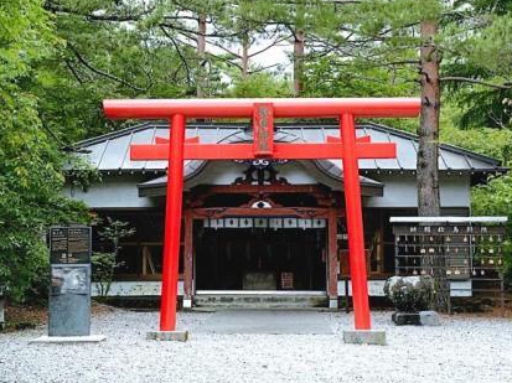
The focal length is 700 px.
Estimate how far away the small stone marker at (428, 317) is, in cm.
1115.6
